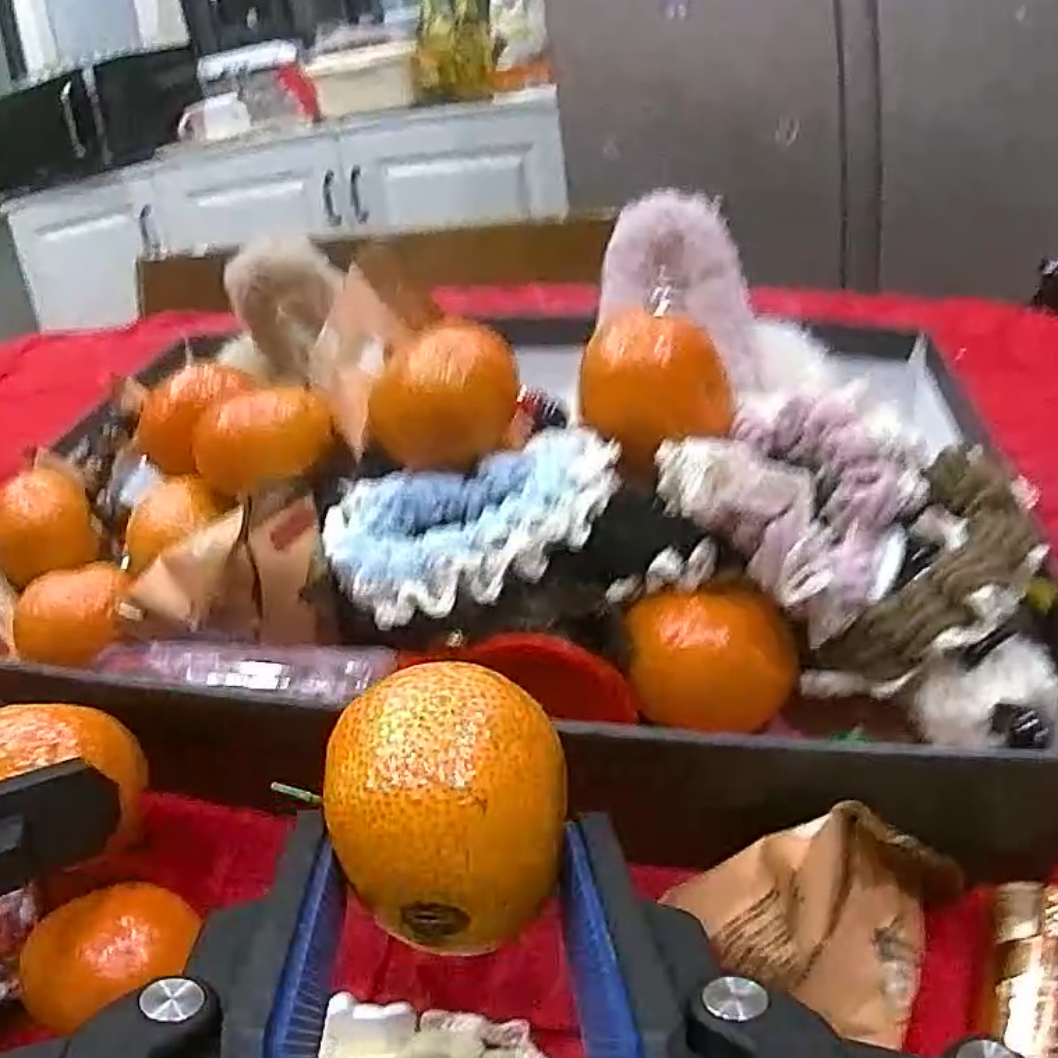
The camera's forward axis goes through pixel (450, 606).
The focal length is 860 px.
Report x, y, z in meters for the mandarin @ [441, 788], relative to the camera, with axes x right, y down, z forward.
Answer: -0.001, 0.020, 0.102
